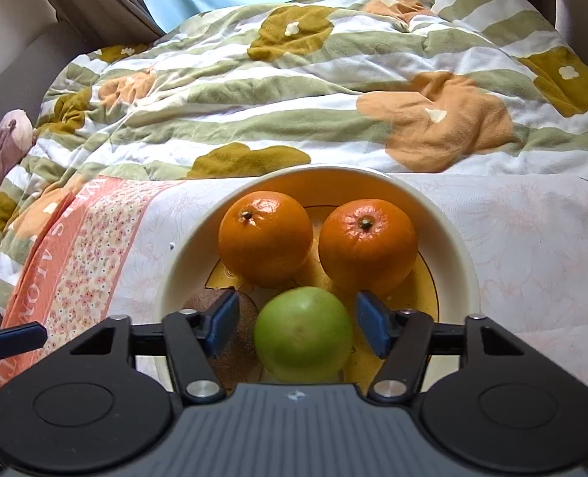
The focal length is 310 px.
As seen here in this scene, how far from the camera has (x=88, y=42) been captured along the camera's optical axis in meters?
1.124

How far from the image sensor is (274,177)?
0.227 metres

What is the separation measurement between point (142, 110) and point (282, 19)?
0.464 m

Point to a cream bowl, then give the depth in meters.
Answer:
(188,257), 0.221 meters

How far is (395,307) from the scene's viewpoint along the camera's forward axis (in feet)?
0.607

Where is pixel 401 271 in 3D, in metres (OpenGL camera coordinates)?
(0.059, -0.019, -0.170)

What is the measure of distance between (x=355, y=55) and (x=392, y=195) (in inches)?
20.94

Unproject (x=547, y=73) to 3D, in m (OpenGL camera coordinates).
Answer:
(0.565, 0.355, -0.460)

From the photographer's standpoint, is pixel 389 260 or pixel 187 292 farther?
pixel 187 292

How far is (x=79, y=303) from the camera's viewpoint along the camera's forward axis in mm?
270

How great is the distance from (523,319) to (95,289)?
364 mm

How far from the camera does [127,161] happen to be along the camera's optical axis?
0.727 metres

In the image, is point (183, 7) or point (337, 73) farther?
point (183, 7)

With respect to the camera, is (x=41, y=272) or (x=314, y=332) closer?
(x=314, y=332)

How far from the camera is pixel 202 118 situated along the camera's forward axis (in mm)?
692

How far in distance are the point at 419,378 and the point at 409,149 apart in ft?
1.527

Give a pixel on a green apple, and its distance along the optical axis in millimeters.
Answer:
(303,334), 128 millimeters

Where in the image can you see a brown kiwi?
[243, 343]

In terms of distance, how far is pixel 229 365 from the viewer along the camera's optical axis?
0.541ft

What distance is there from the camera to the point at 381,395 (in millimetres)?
57
